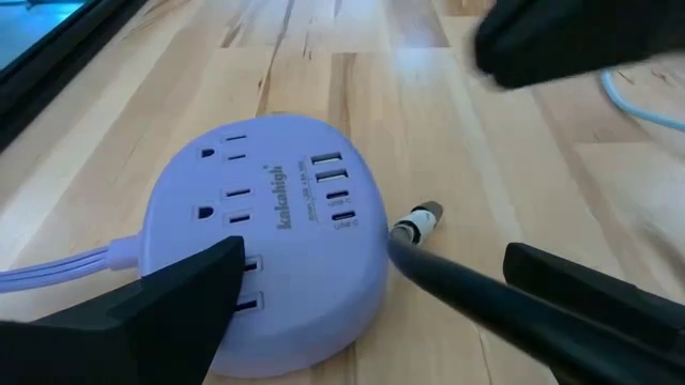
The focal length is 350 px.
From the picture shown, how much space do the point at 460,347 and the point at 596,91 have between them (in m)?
0.196

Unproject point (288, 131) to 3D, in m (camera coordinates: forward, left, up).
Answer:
(0.158, 0.026, 0.030)

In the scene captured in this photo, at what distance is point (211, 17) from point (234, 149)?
23.1cm

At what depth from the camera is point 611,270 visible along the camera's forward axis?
0.142 meters

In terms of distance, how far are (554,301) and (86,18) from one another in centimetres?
36.6

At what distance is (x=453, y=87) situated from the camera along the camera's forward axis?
230 millimetres

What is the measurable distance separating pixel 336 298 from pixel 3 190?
0.199 meters

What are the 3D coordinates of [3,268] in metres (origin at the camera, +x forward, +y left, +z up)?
(0.154, 0.154, -0.033)

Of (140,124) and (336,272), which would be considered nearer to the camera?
(336,272)

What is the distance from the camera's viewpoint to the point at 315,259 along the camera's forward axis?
115 millimetres

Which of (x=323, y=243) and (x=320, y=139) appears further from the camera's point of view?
(x=320, y=139)

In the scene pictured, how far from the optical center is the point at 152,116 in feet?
0.729

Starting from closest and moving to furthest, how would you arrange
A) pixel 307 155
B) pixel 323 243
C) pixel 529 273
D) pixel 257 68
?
pixel 529 273, pixel 323 243, pixel 307 155, pixel 257 68

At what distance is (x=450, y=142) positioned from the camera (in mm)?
195

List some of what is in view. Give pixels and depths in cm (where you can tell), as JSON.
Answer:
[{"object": "USB plug", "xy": [416, 222]}, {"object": "purple power hub", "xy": [280, 251], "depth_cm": 11.7}]

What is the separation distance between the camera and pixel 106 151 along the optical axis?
20.2 centimetres

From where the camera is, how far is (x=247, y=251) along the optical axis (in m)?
0.117

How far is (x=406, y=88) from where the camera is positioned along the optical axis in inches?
9.14
